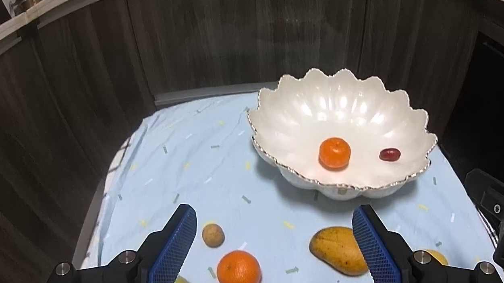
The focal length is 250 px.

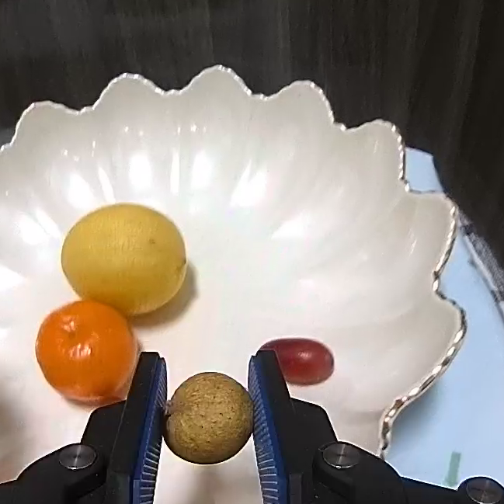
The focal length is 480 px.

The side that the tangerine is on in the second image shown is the left.
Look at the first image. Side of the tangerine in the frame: right.
